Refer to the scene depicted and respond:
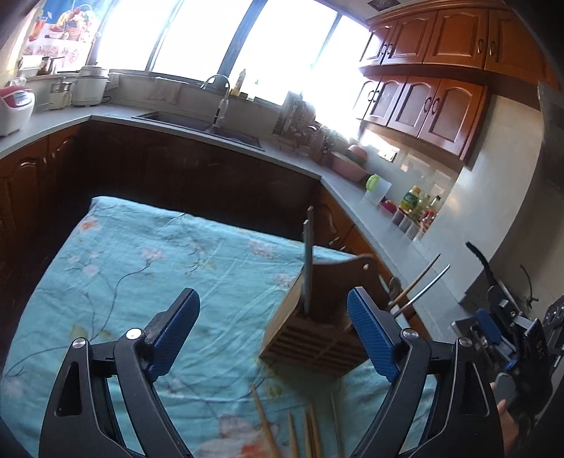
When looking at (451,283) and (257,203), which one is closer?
(451,283)

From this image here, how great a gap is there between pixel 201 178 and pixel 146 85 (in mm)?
961

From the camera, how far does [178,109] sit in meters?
1.30

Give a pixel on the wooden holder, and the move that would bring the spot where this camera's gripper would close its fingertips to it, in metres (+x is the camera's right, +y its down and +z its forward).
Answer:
(317, 331), offset (0.052, 0.079, 0.093)

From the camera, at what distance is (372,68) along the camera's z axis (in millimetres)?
1109

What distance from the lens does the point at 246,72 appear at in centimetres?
128.2

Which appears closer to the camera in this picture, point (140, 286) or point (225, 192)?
point (140, 286)

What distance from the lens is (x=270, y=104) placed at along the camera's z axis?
1449mm

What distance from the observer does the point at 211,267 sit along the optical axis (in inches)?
15.03

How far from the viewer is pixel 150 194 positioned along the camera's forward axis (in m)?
1.10

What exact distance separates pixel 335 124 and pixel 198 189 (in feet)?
4.32

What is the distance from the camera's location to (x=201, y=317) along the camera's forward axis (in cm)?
29.0

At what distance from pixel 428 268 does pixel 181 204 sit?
3.939 ft

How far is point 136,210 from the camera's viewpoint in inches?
16.03

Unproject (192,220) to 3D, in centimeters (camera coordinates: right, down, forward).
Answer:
(-17.6, -2.4, 46.7)

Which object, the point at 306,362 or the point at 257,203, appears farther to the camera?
the point at 257,203

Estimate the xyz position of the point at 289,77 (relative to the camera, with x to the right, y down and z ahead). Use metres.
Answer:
(0.144, -1.244, 1.437)

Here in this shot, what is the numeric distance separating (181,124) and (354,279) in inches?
52.93
